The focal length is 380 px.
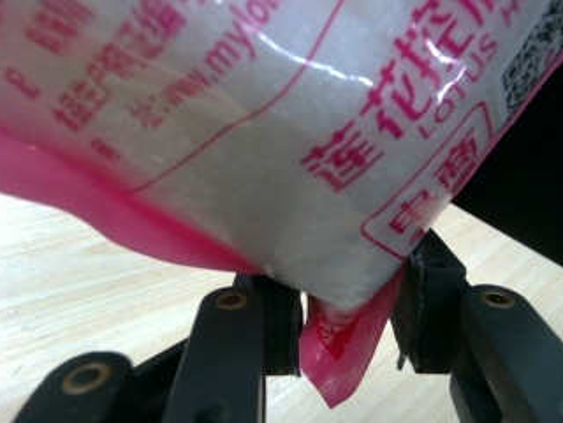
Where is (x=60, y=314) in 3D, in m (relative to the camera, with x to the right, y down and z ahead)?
(-0.089, 0.042, 0.160)

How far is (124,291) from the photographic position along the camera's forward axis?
176 mm

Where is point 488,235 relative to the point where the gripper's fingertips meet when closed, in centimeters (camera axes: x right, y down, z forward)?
(14.1, 1.1, 16.9)

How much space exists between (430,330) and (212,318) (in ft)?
0.14

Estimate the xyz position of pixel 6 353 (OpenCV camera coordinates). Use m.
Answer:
(-0.098, 0.051, 0.143)

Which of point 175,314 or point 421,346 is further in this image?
point 175,314

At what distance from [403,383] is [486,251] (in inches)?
5.80

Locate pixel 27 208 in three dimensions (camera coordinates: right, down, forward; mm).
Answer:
(-135, -1, 213)

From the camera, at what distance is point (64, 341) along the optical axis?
0.15 m

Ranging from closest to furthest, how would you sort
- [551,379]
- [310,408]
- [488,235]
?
[551,379], [310,408], [488,235]

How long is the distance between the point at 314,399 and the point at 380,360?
1.53 inches

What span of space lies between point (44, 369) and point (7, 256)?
6.8 cm

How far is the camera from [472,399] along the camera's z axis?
0.07 meters

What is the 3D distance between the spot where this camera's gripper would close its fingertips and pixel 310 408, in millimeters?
75

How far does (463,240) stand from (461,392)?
0.23 m

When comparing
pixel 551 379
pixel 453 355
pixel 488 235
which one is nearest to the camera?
pixel 551 379

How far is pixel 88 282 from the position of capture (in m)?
0.18

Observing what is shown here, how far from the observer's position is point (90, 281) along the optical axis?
17.9 centimetres

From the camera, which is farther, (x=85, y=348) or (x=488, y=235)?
(x=488, y=235)

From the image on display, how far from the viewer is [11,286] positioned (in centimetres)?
16.8

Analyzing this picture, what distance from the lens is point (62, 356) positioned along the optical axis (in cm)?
14.5

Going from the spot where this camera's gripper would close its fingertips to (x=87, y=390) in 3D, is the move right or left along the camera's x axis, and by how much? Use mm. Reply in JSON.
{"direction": "left", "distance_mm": 45}

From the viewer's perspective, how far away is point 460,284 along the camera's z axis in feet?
0.24

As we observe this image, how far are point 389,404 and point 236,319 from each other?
115 mm

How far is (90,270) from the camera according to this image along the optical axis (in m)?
0.18

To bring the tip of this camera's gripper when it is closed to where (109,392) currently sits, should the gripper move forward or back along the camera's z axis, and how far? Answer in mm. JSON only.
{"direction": "back", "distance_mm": 58}
